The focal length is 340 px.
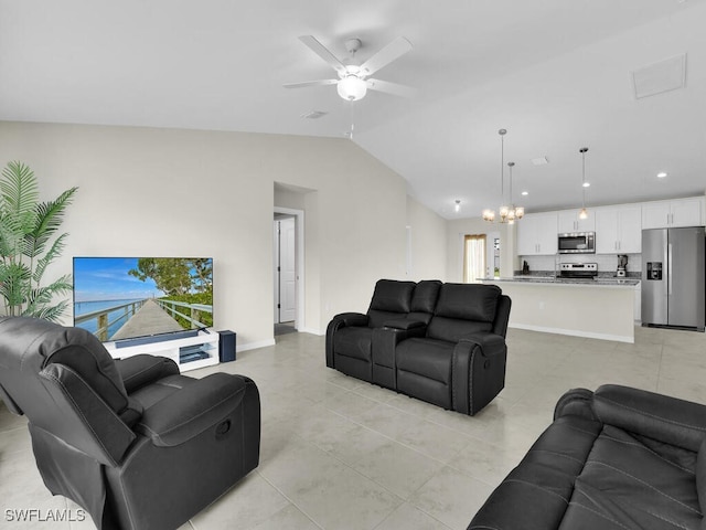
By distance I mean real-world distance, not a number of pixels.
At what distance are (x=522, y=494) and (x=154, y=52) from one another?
338cm

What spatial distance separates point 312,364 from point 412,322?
4.52ft

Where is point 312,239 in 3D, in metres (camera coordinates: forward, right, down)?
(5.63, -0.66, -0.42)

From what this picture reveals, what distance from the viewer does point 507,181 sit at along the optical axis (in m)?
6.31

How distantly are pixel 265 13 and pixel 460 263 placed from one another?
7711 mm

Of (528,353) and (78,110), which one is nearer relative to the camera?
(78,110)

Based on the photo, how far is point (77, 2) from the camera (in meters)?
2.01

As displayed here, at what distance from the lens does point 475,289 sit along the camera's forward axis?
10.7 ft

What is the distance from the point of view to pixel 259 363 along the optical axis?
159 inches

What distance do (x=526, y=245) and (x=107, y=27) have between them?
7.81 metres

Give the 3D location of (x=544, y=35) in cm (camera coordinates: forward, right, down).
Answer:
(295, 164, -197)

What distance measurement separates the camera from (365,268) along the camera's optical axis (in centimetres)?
614

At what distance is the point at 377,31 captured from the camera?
2709 mm

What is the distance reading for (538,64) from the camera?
3.55m

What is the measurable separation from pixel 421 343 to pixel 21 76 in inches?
148

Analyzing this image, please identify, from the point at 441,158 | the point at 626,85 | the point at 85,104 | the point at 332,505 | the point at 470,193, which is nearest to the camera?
the point at 332,505

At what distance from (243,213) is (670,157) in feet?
19.7

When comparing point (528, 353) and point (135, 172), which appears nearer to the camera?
point (135, 172)

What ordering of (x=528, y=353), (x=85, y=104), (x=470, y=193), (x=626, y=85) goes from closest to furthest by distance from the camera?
1. (x=85, y=104)
2. (x=626, y=85)
3. (x=528, y=353)
4. (x=470, y=193)

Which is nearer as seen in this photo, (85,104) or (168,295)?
(85,104)

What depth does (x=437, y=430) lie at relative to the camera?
248 cm

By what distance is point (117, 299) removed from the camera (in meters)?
3.50

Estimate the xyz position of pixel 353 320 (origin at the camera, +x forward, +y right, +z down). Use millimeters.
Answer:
(3727, 6, 604)
